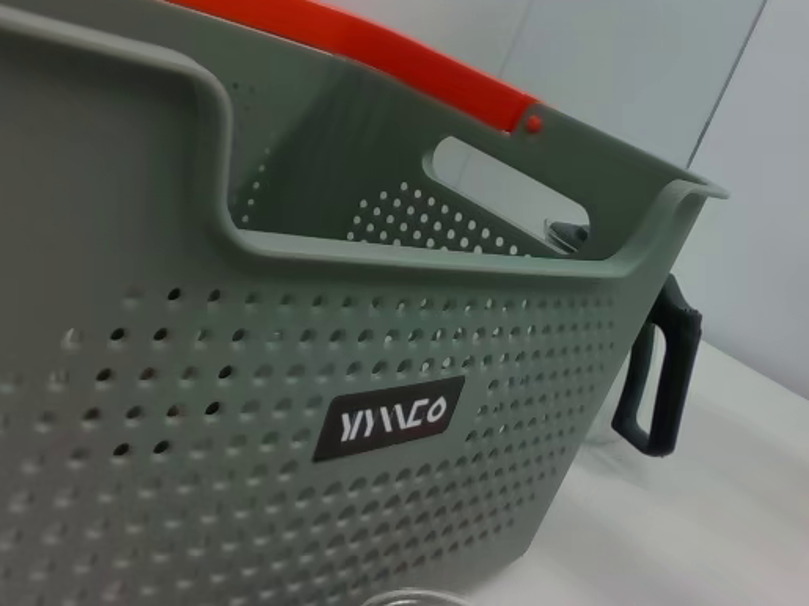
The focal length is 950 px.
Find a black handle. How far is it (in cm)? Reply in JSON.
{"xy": [673, 314], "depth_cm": 56.6}
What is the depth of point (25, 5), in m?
0.412
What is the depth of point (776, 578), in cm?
54.2
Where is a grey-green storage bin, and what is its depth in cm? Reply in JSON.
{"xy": [256, 408], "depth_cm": 24.9}
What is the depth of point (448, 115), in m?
0.514
